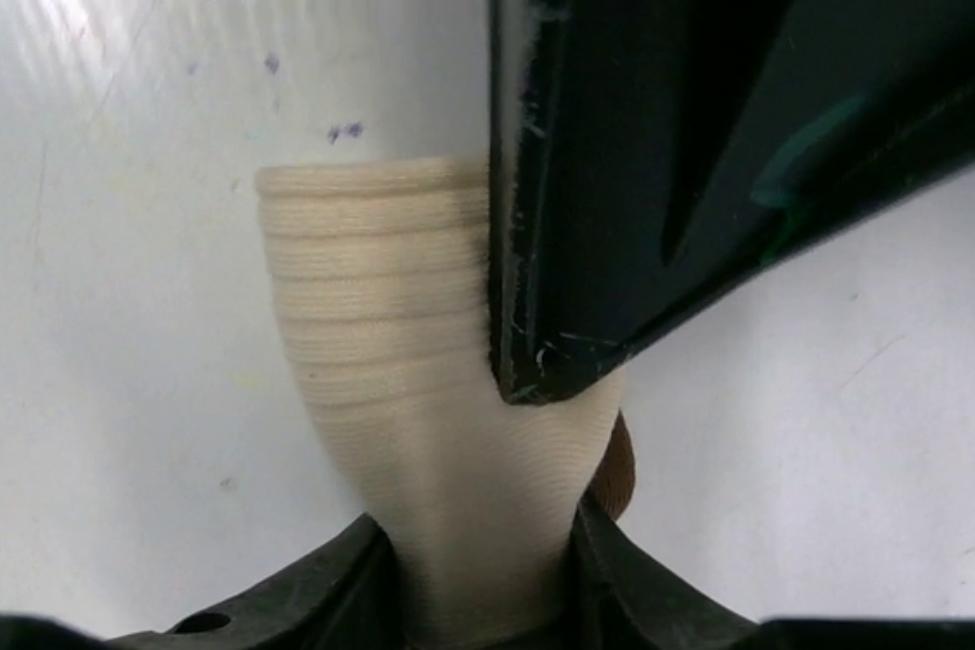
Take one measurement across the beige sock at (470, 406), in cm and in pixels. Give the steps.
Real size ~ 7.9 cm
Opposite edges: (368, 165), (570, 639)
Apparent size = sqrt((570 - 368)**2 + (639 - 165)**2) = 515 px
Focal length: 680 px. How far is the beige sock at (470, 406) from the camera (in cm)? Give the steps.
Distance = focal length * real size / apparent size = 680 * 7.9 / 515 = 10.4 cm
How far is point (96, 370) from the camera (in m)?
0.13
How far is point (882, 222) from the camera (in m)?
0.15
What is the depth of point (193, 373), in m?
0.13
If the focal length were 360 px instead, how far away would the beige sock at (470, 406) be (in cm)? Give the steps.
Distance = focal length * real size / apparent size = 360 * 7.9 / 515 = 5.5 cm
